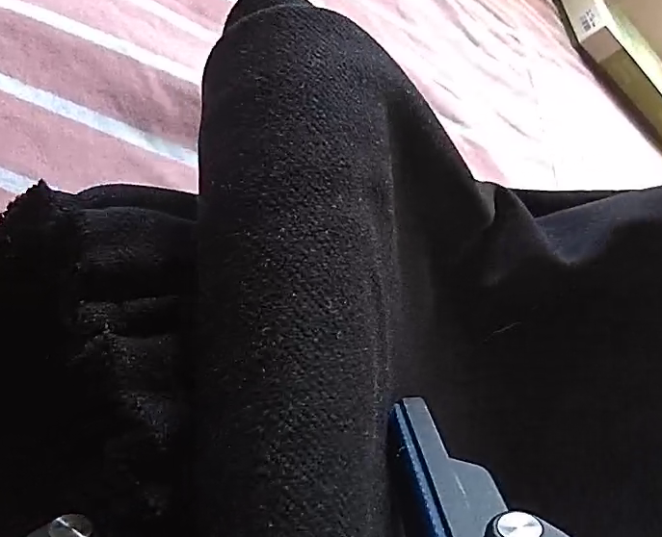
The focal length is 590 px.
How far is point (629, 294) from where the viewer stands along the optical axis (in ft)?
0.682

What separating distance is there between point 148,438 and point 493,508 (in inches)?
2.24

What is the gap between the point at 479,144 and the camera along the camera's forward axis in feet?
1.069

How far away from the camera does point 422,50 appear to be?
326 mm

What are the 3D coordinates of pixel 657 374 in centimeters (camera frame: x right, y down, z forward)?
(13.2, 4.3, 21.1)

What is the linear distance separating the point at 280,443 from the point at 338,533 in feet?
0.054

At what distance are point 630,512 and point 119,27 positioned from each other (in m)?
0.274

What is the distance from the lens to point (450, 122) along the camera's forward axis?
1.024 ft

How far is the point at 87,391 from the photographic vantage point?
3.72 inches

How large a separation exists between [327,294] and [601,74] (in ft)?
2.027

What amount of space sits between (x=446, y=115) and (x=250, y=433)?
0.262m

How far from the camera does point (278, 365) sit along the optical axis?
0.091 metres

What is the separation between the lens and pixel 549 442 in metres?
0.206

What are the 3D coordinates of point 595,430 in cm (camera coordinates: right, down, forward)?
(10.3, 6.3, 20.8)

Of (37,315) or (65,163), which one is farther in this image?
(65,163)

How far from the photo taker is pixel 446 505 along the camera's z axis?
87 millimetres

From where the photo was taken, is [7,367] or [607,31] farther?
[607,31]

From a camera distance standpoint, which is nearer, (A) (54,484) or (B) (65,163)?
(A) (54,484)

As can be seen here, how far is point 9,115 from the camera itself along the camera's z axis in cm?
15.5

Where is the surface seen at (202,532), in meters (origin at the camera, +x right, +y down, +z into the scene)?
(-0.019, 0.041, 0.085)

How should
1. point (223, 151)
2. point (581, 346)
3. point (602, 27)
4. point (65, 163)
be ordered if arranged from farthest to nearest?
point (602, 27), point (581, 346), point (65, 163), point (223, 151)

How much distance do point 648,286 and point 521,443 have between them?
7.8 cm

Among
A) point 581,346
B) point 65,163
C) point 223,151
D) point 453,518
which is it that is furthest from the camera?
point 581,346
